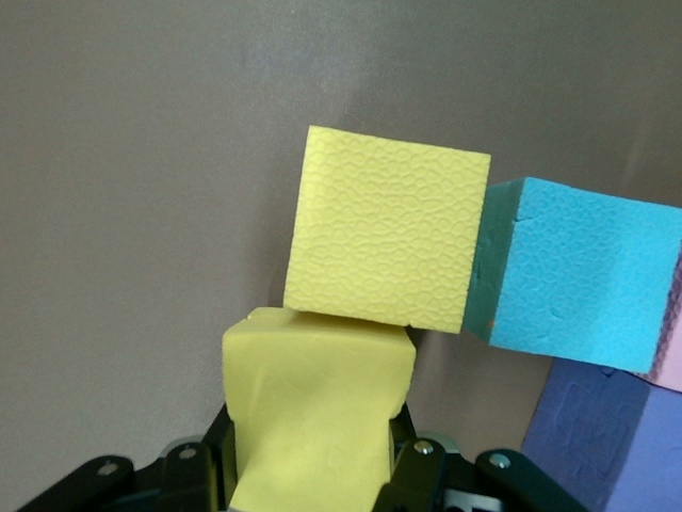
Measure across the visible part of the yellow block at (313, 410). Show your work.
Physical span ≈ 5.3 cm
Endpoints: (228, 410), (399, 410)
Apparent span = 399 − 228 = 171 px
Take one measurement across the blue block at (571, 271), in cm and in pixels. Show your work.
Physical span ≈ 5.4 cm
Endpoints: (555, 356), (588, 192)
Apparent span = √((588 − 555)² + (356 − 192)²) = 167 px
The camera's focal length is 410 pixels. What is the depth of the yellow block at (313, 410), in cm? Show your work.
Distance from the camera = focal length × physical span / apparent span = 410 × 5.3 / 171 = 12.7 cm
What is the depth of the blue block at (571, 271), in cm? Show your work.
Distance from the camera = focal length × physical span / apparent span = 410 × 5.4 / 167 = 13.3 cm
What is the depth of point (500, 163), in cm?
19.5
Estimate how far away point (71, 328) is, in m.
0.196
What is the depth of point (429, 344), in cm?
19.7
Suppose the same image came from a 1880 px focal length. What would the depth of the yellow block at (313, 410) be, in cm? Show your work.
Distance from the camera = focal length × physical span / apparent span = 1880 × 5.3 / 171 = 58.3 cm
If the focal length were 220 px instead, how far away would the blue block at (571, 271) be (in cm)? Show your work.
Distance from the camera = focal length × physical span / apparent span = 220 × 5.4 / 167 = 7.1 cm
